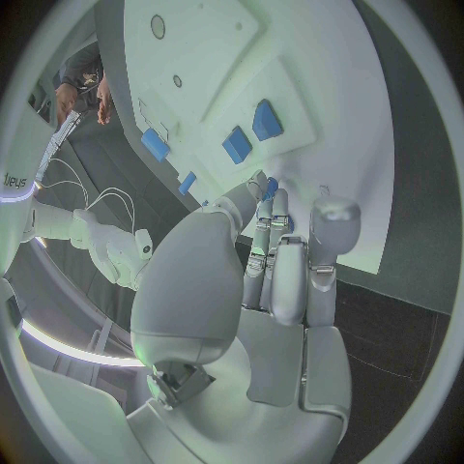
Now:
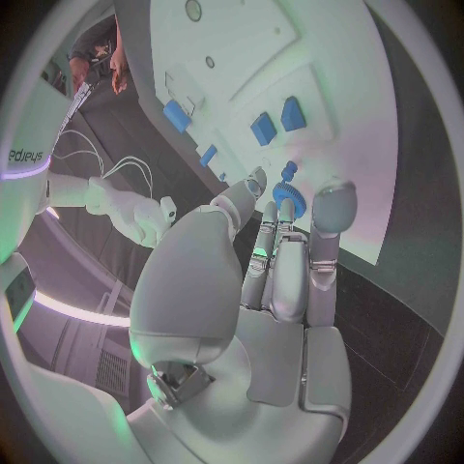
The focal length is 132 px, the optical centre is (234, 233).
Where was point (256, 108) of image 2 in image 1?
[228, 123]
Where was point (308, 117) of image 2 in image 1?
[284, 120]
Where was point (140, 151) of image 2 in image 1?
[126, 182]
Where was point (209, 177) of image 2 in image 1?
[192, 205]
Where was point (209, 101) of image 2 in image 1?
[182, 125]
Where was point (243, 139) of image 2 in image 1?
[219, 161]
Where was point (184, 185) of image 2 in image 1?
[171, 215]
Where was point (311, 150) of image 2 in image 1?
[292, 159]
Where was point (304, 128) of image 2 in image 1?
[280, 134]
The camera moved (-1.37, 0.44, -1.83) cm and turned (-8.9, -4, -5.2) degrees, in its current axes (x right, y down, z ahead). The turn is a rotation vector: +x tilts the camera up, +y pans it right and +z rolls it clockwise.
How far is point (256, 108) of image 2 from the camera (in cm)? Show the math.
In image 1: (228, 123)
Lens distortion: too large to triangulate
Depth by eye ≈ 11.3 cm
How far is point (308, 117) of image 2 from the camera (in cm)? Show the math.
In image 1: (284, 120)
Lens distortion: too large to triangulate
Depth by eye ≈ 8.1 cm
